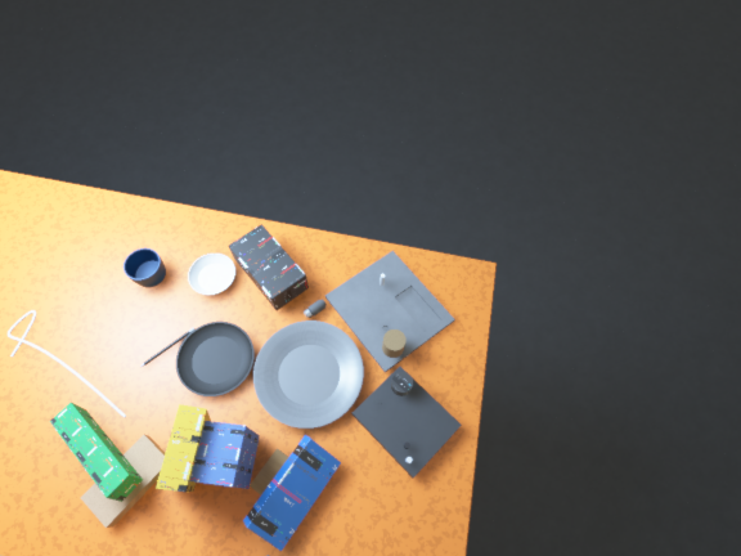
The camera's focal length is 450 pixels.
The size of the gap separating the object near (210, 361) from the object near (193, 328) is 0.4 inches.
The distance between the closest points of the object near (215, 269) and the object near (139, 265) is 2.1 inches.
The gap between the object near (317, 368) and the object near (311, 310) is 0.5 inches.
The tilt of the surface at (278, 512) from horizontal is 32 degrees.
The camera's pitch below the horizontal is 63 degrees.
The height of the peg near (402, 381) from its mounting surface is 1.1 inches.
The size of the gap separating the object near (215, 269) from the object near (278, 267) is 0.4 inches.
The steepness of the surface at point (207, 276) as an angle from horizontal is 1 degree.
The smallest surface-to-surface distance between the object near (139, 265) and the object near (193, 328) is 5.2 inches.
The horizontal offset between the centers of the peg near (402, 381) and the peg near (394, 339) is 3.1 inches.
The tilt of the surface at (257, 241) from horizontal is 0 degrees.
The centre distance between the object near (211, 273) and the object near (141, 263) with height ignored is 5.4 inches.
